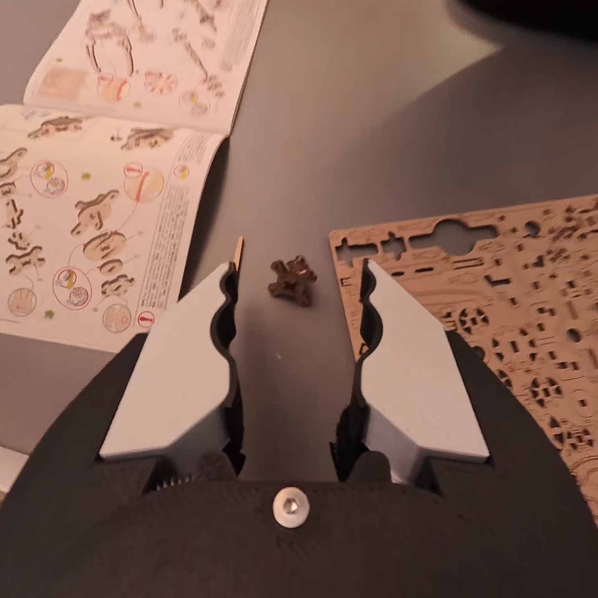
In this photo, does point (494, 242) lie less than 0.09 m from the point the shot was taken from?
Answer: nope
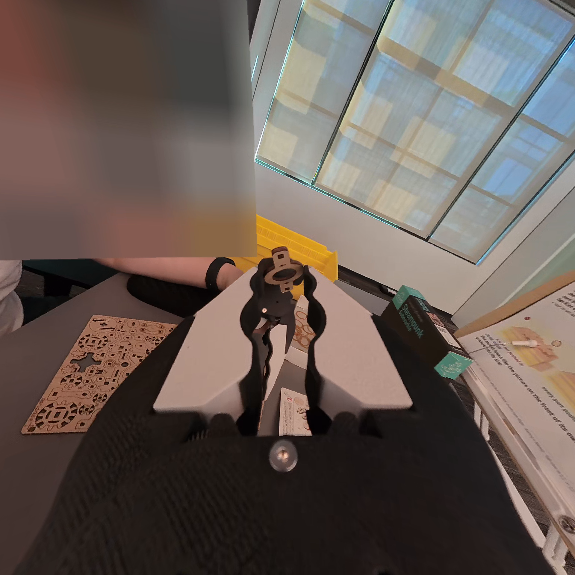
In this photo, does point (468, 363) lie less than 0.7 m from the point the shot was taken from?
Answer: yep
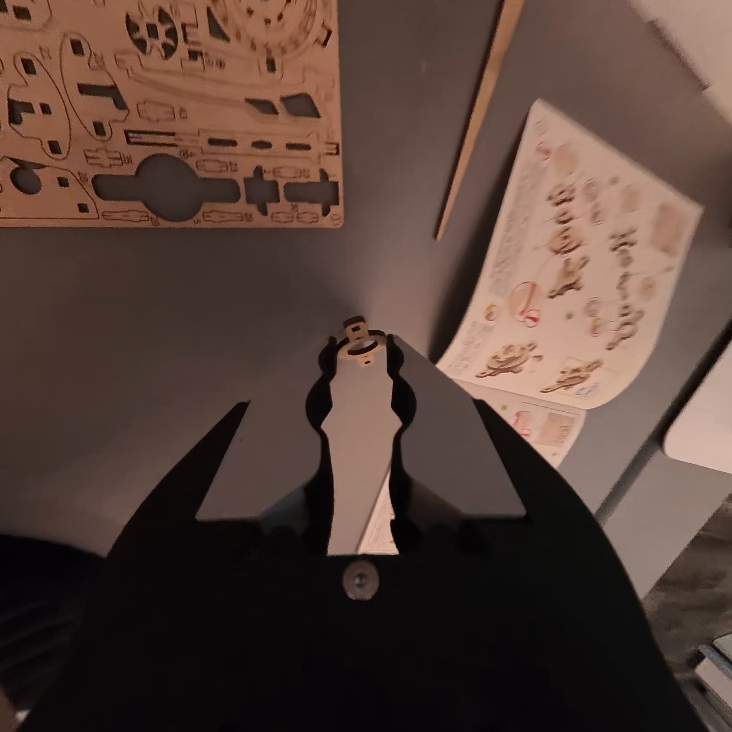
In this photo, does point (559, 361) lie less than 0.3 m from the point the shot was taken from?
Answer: yep
